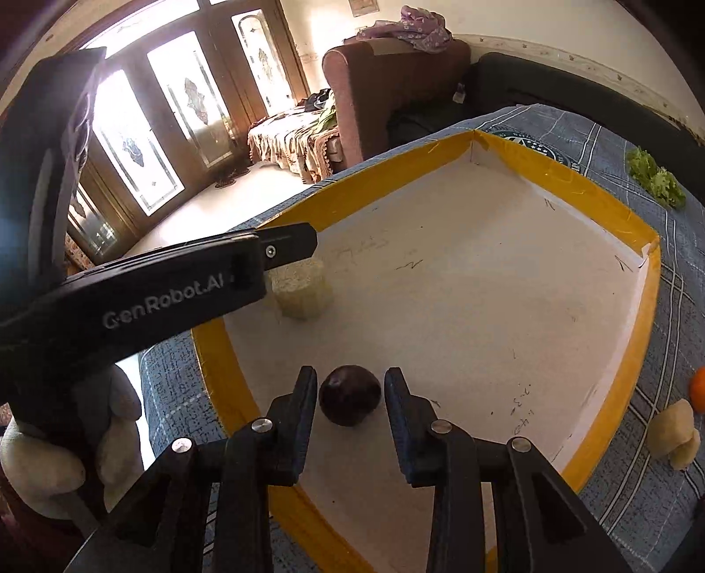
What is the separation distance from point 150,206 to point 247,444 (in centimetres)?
311.6

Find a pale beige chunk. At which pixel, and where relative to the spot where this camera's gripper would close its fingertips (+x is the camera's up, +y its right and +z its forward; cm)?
(303, 289), offset (4.5, -2.6, 2.1)

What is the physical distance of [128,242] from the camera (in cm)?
216.9

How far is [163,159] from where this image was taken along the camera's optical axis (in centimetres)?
194.7

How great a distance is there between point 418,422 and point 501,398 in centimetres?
7.4

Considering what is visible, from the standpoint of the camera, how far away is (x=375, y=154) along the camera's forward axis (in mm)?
1236

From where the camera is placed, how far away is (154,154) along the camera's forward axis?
1854 millimetres

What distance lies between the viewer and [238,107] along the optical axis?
210.8cm

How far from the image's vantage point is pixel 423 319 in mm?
158

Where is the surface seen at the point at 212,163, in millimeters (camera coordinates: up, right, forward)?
(1519, -1462, 2372)

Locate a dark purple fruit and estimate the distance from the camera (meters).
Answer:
[349, 396], 0.114 meters

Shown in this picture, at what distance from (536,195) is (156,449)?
0.385 metres

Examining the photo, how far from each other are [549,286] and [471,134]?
0.189 metres

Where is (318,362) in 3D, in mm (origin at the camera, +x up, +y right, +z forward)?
(-34, -17, 155)

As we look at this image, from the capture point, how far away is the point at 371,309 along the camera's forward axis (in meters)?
0.169

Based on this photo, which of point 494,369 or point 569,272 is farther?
point 569,272

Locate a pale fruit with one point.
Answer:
[673,434]

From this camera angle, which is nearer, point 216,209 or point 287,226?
point 287,226

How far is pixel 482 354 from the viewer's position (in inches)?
5.39

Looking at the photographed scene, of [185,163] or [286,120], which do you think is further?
[185,163]
